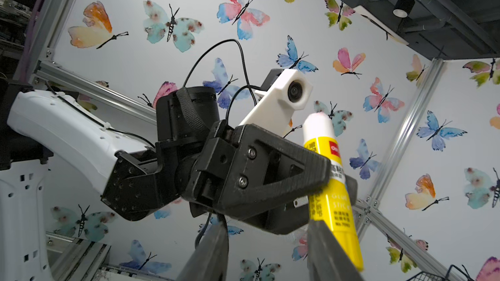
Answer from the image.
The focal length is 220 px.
From the fingertips, the distance to the stick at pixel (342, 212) comes to forty-five millimetres.
